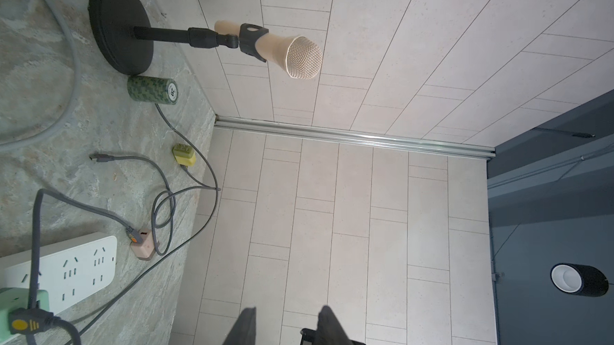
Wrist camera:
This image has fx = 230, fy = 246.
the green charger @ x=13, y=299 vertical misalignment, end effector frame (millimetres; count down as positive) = 81
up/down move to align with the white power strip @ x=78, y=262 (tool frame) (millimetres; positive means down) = 125
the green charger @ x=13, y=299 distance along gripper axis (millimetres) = 69
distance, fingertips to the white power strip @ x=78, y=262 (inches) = 12.9
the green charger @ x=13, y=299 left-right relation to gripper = left
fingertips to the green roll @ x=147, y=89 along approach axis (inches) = 13.1
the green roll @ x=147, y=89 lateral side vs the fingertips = left
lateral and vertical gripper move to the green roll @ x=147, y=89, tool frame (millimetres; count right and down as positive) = -223, -46
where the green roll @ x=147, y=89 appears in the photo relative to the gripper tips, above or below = above
